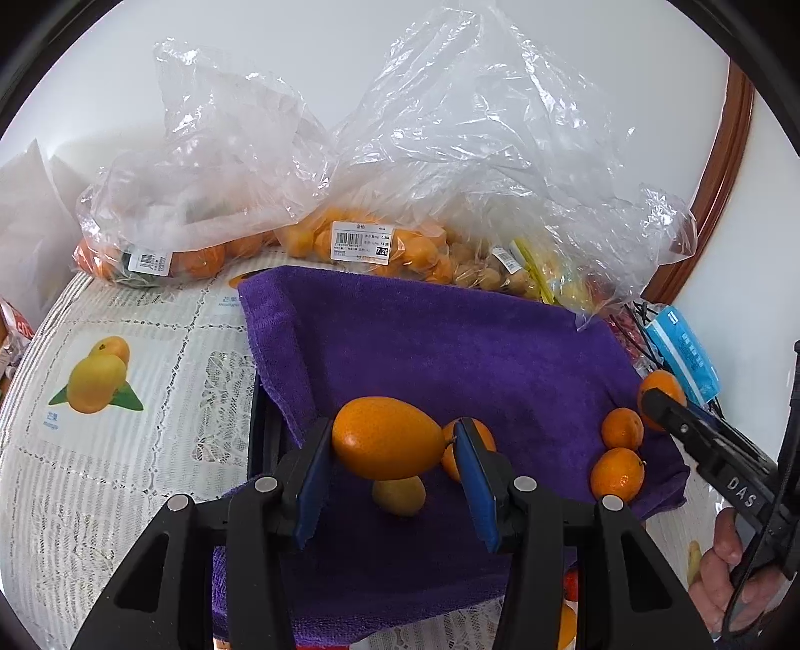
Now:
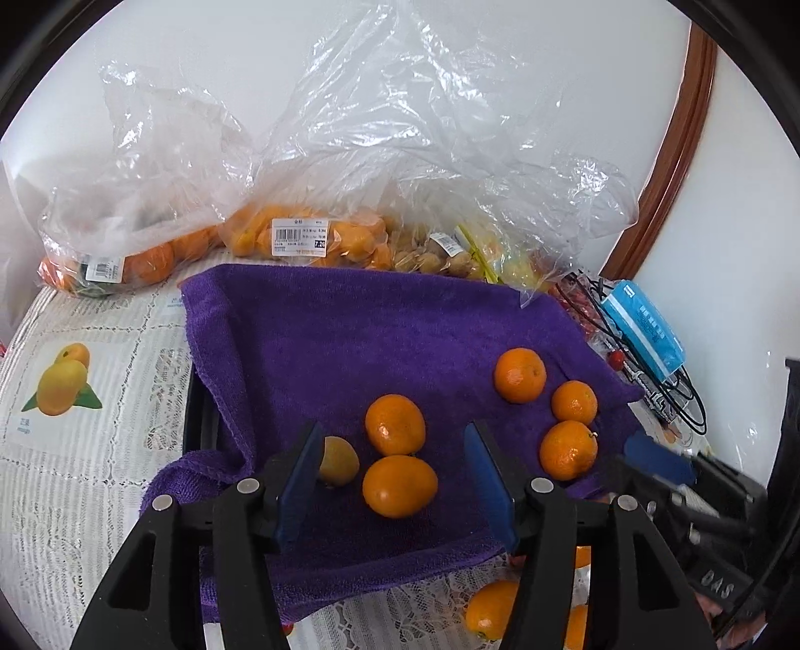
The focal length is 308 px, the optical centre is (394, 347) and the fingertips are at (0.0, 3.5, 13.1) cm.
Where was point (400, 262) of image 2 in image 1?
[461, 276]
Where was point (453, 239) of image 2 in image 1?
[510, 255]
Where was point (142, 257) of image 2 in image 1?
[199, 252]
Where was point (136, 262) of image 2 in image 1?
[185, 255]
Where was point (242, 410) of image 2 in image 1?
[313, 429]
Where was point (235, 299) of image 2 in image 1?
[299, 305]
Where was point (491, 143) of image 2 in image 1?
[580, 170]
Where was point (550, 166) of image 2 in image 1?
[623, 195]
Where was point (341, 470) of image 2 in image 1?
[408, 500]
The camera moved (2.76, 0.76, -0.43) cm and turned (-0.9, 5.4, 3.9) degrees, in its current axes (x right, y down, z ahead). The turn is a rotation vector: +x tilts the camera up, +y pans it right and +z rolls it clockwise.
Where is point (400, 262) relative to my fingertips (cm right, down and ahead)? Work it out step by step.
In image 1: (461, 276)
Lens distortion: too large to triangulate
Depth: about 30.3 cm
Right of the camera: about 0.6 cm
Down from the camera: about -8.6 cm
Offset = (right, down, depth) - fingertips = (0.6, -8.6, 30.3) - (0.0, 3.5, 13.1) = (0.6, -12.1, 17.2) cm
Between the fingers? no
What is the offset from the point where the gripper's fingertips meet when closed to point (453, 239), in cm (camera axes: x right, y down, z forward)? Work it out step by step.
In image 1: (510, 255)
Lens distortion: too large to triangulate
Depth: about 32.6 cm
Right of the camera: about 6.6 cm
Down from the camera: about -12.1 cm
Offset = (right, down, depth) - fingertips = (6.6, -12.1, 32.6) - (0.0, 3.5, 13.1) = (6.6, -15.6, 19.5) cm
Between the fingers? no
